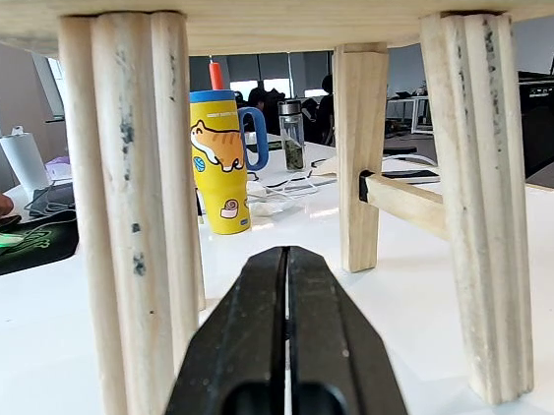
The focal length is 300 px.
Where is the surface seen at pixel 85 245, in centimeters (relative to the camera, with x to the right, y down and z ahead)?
(-6.6, 1.3, 10.4)

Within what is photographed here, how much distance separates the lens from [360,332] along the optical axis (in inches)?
2.39

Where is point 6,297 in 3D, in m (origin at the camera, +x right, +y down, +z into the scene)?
(-0.330, 0.110, 0.360)

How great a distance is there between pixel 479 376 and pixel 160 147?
21.2 centimetres

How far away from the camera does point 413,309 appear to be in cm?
25.7

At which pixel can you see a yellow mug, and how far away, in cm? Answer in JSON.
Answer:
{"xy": [219, 164], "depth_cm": 43.9}

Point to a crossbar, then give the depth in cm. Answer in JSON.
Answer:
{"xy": [410, 206], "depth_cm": 19.9}

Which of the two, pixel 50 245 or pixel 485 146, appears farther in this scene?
pixel 50 245

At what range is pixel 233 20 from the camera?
118 millimetres

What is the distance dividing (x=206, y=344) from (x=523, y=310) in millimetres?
179

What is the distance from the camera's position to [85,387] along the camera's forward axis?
214 mm

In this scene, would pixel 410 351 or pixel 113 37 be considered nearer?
pixel 113 37

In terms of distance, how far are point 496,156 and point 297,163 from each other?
71.9 cm

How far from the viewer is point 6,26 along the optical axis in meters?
0.097

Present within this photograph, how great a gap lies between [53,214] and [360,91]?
2.326 ft

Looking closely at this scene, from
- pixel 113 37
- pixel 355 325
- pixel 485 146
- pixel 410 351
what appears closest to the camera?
pixel 355 325

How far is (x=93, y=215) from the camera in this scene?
0.334 ft

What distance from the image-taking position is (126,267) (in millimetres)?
103

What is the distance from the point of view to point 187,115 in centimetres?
10.4
